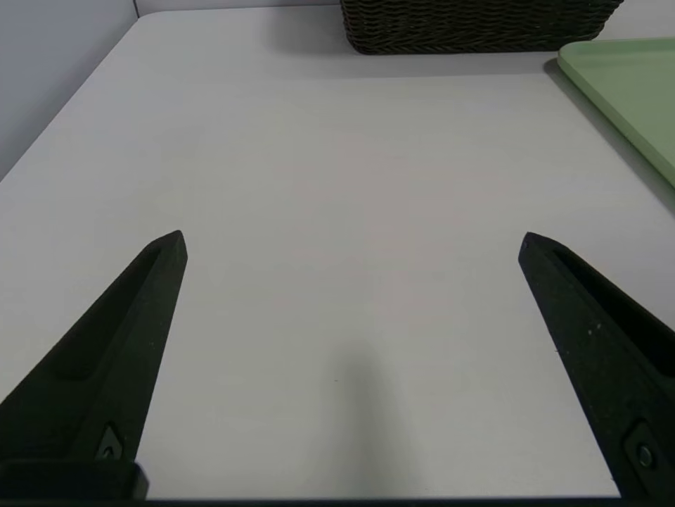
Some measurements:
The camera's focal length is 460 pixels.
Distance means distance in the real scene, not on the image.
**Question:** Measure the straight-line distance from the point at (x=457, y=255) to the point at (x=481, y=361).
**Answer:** Approximately 0.065 metres.

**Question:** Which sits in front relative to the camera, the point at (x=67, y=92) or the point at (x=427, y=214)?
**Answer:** The point at (x=427, y=214).

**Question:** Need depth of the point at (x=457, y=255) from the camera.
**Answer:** Approximately 0.246 metres.

